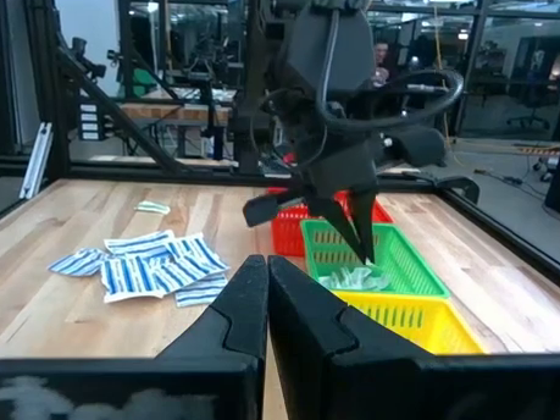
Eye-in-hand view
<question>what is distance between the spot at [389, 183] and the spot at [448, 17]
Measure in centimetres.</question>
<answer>426.2 cm</answer>
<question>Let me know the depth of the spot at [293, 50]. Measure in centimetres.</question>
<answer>27.6 cm</answer>
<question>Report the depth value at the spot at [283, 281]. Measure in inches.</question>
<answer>3.5 in</answer>
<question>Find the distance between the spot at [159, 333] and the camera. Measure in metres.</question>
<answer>0.348 m</answer>
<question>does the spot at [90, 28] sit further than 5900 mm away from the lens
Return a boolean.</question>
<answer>False</answer>
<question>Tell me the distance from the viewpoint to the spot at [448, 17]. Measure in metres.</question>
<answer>4.281 m</answer>
